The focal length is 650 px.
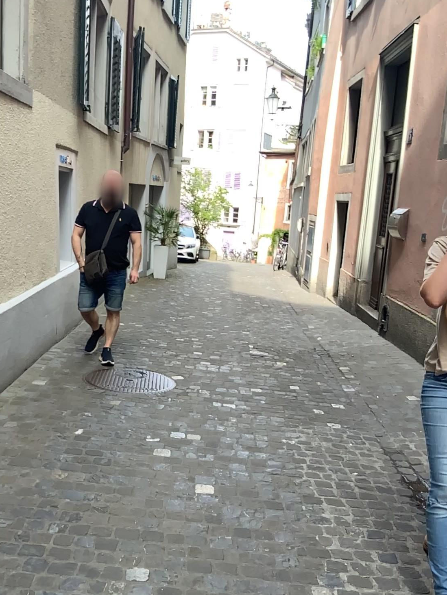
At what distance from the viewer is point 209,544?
8.80ft

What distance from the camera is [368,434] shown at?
169 inches

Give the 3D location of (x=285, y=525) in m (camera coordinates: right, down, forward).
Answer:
(0.28, 1.04, 2.92)

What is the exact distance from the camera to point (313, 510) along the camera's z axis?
122 inches

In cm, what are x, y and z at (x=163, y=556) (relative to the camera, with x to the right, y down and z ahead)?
(-24, 103, 255)

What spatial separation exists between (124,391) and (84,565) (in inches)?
90.5

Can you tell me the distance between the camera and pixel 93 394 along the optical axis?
4525 mm

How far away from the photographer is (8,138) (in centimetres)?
446

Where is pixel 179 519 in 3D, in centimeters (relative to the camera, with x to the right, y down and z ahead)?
(-20, 99, 286)

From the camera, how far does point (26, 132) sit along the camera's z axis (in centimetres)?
496

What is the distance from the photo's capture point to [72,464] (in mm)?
3311

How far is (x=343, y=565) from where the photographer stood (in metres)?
2.64

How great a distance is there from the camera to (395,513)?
3.16 m
